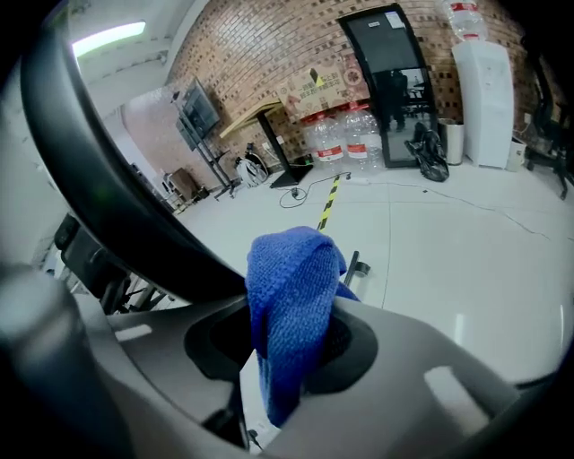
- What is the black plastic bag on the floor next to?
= The black plastic bag is next to a tall black panel leaning against the wall.
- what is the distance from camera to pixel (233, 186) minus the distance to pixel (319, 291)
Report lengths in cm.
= 194.7
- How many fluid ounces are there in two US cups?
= 16 fluid ounces
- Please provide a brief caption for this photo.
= Gripper holding a blue cloth indoors
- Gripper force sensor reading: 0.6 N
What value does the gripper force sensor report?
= 0.6 N
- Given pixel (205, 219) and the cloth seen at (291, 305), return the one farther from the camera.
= pixel (205, 219)
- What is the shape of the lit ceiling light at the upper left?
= The ceiling light is long and narrow, like a bar.
